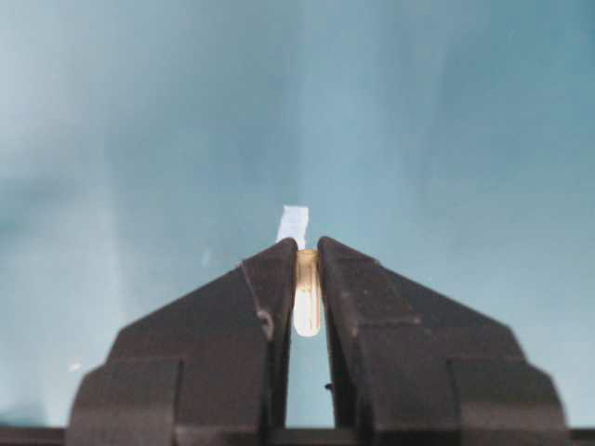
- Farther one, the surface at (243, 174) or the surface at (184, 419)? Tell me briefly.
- The surface at (243, 174) is more distant.
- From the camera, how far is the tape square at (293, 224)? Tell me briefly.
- 8.6 in from the camera.
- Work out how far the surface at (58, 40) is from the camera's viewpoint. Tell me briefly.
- 7.8 in, roughly.
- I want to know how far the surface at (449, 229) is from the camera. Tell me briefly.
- I'd say 8.6 in.
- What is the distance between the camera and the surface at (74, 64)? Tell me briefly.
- Roughly 7.9 in.
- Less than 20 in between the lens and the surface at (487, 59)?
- Yes.
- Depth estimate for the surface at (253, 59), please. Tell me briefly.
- 7.9 in from the camera.
